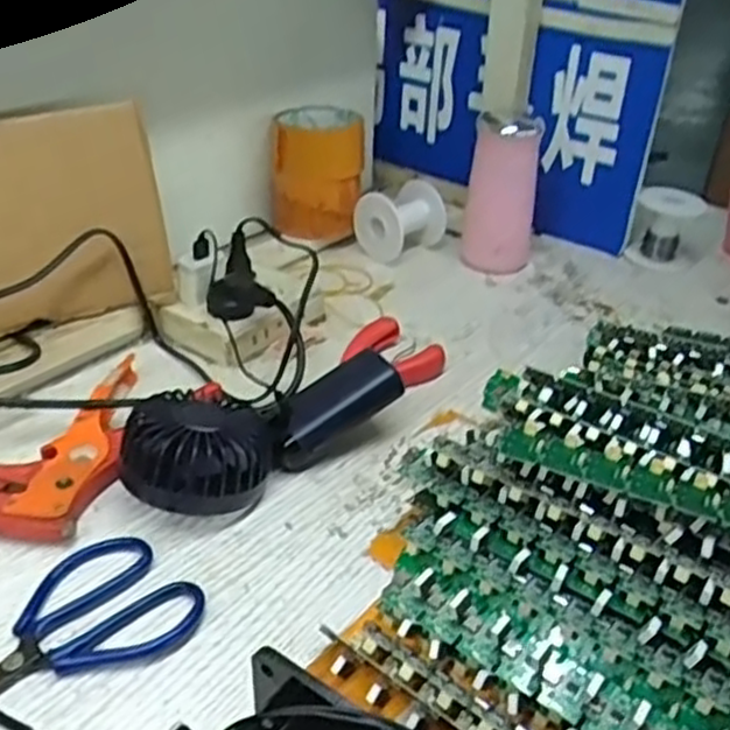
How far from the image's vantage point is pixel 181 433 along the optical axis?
0.468 metres

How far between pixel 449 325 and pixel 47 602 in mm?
369

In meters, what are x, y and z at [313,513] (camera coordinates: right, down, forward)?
(-0.031, 0.088, 0.494)

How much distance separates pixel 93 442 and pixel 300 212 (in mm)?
334

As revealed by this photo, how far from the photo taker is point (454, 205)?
83.8 cm

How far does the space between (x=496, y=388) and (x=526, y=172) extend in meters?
0.237

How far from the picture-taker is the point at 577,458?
42.1cm

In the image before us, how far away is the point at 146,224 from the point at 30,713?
1.118 ft

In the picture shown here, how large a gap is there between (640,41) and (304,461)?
0.462 meters

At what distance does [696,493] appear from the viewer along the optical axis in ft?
1.316

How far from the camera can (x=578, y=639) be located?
1.287 feet

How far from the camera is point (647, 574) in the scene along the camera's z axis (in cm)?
40.7

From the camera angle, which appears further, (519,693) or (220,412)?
(220,412)

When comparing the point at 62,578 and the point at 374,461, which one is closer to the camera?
the point at 62,578

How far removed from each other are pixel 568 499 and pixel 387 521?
0.114m

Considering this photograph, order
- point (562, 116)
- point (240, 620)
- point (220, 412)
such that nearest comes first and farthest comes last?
point (240, 620) < point (220, 412) < point (562, 116)

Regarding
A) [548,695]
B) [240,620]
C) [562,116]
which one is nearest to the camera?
[548,695]

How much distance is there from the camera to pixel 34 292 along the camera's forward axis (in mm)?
570

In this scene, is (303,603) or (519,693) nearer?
(519,693)

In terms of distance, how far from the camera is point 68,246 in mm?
569

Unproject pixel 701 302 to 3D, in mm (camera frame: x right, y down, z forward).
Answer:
(302, -56, 739)

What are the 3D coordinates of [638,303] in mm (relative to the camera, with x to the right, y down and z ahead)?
(235, -53, 709)

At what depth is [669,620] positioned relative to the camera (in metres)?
0.387
